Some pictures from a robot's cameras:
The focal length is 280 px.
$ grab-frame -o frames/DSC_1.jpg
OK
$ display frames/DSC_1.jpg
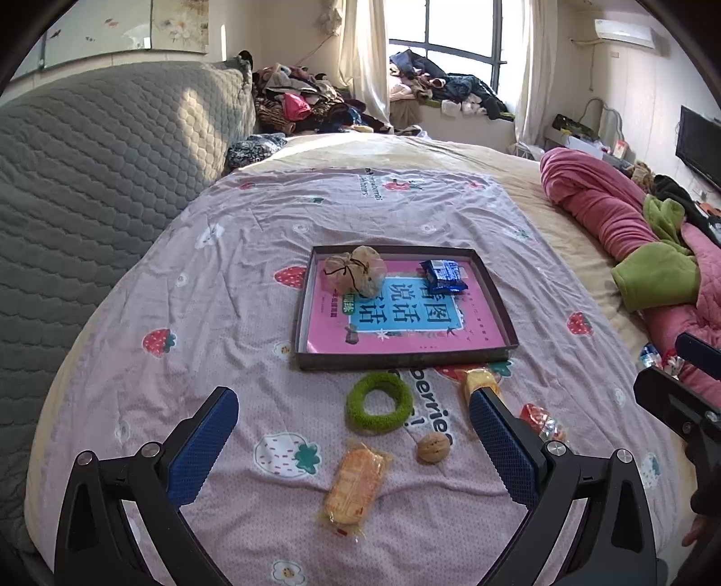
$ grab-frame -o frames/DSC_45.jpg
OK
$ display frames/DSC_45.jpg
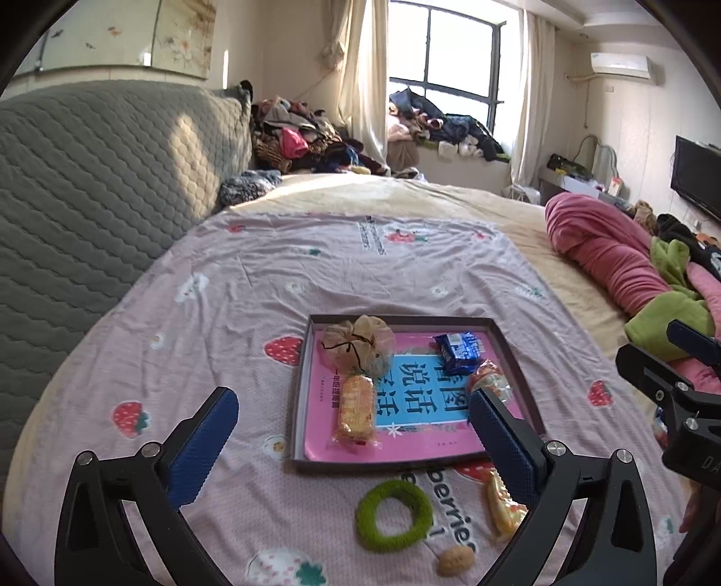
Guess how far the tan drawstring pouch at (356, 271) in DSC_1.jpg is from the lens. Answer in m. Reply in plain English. About 0.42 meters from the camera.
